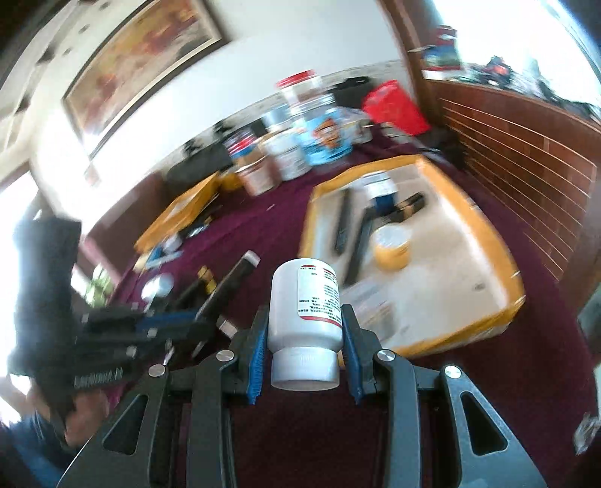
(1) distance from camera to the spot at column 233, row 152 in cm? Round it.
Solution: 47 cm
(2) So which is further, the white bottle @ column 304, row 319 or the spot at column 431, row 256?
Solution: The spot at column 431, row 256
